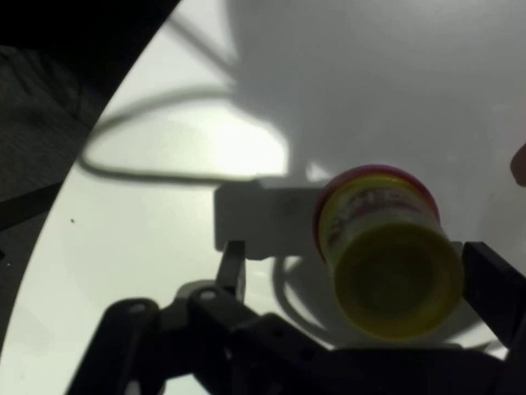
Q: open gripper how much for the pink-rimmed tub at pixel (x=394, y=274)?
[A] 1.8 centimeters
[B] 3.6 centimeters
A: [B]
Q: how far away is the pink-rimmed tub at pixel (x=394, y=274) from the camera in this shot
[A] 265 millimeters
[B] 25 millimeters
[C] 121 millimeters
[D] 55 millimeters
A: [C]
